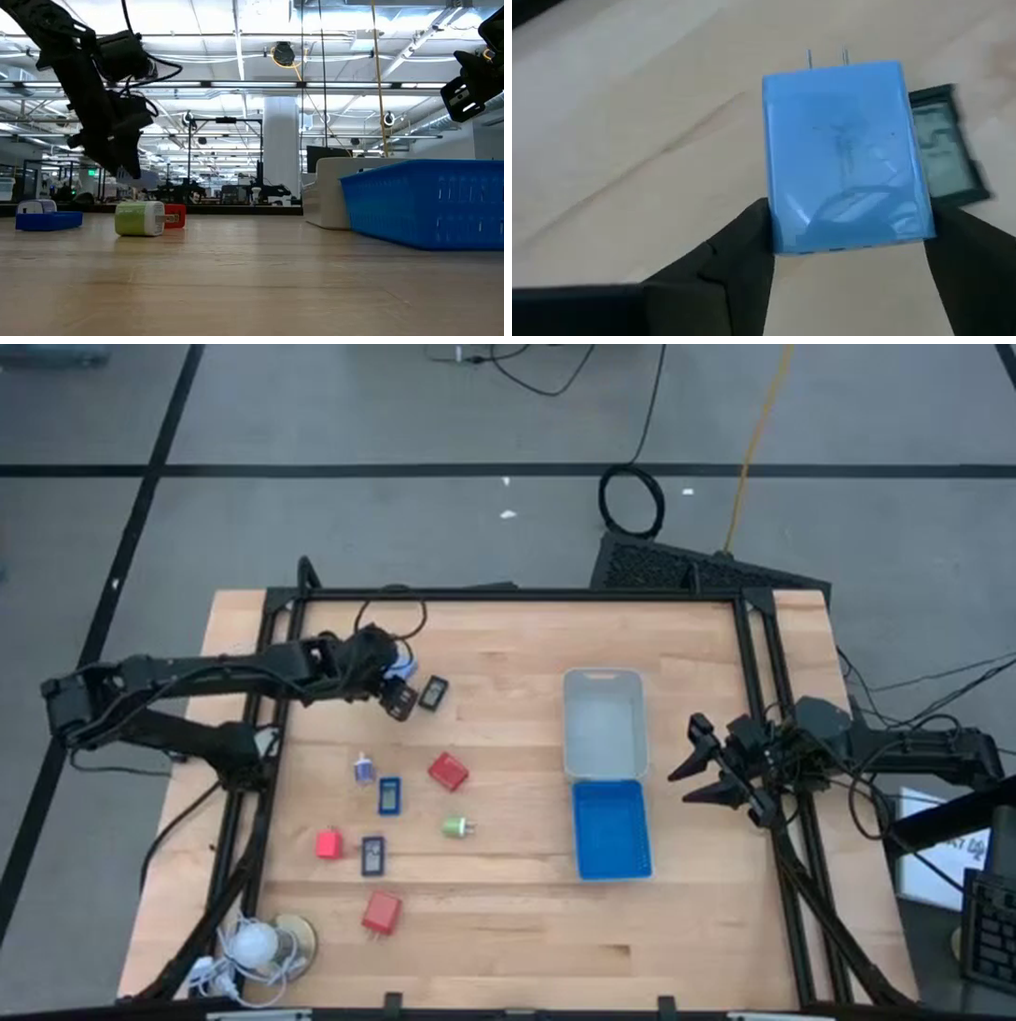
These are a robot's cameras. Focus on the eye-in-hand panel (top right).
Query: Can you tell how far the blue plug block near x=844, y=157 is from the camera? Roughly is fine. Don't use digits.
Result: Ten centimetres
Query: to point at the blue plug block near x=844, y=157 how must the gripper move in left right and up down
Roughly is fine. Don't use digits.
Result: Zero centimetres left, then two centimetres up
